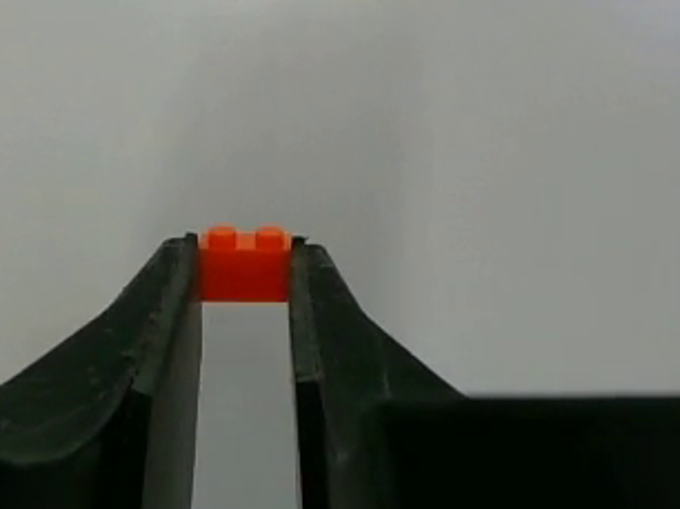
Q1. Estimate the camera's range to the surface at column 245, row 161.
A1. Roughly 24.8 centimeters.

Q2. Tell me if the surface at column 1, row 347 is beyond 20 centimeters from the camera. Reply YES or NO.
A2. YES.

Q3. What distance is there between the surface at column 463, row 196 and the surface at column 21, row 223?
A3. They're about 12.9 centimeters apart.

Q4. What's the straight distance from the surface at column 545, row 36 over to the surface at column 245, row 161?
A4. Looks like 9.2 centimeters.

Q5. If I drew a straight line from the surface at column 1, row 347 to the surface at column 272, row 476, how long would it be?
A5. Around 9.1 centimeters, point to point.

